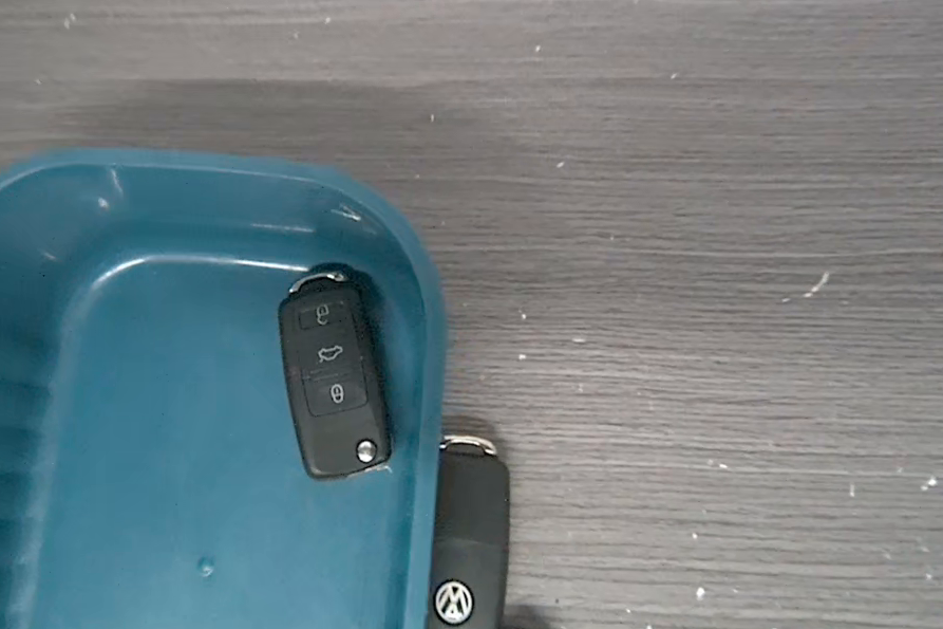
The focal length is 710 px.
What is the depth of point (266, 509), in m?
0.26
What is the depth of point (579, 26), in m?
0.29
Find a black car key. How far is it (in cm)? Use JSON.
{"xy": [322, 317], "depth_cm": 25.1}
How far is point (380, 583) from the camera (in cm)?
25.0
